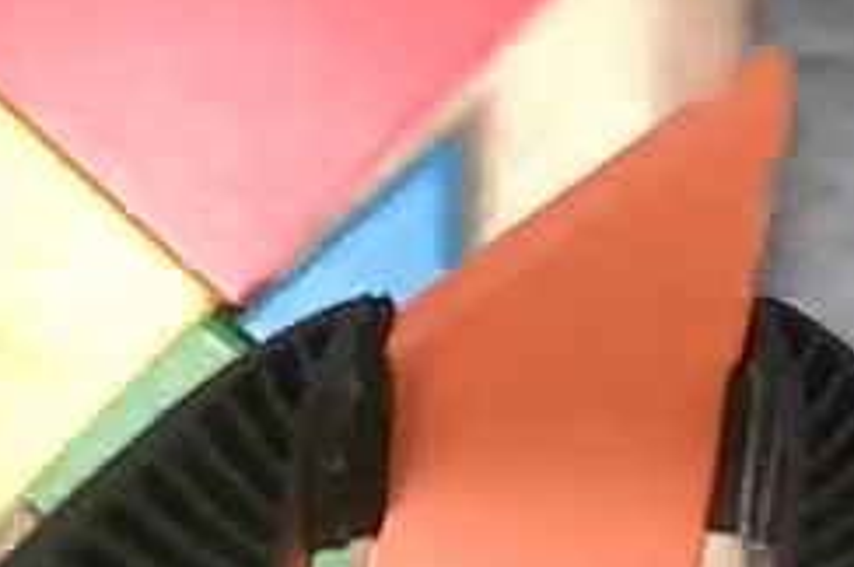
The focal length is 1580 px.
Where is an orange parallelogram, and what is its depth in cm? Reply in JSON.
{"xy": [558, 467], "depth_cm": 12.1}
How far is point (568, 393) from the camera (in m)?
0.119
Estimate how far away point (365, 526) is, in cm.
11.7
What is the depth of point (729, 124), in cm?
11.4
